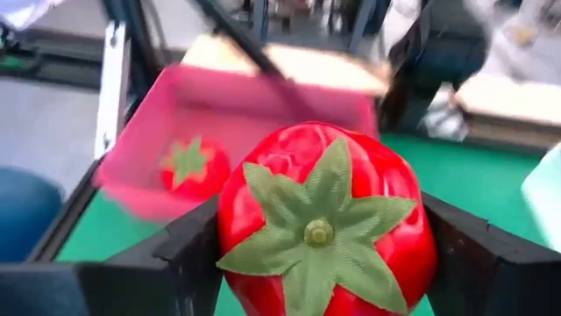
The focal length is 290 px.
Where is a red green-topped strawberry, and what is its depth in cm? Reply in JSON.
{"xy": [328, 242], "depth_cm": 7.2}
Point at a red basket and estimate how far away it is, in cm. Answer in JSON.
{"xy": [224, 106], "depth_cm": 38.4}
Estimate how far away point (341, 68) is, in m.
0.493
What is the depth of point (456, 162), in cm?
38.7
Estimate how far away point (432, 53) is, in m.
0.302
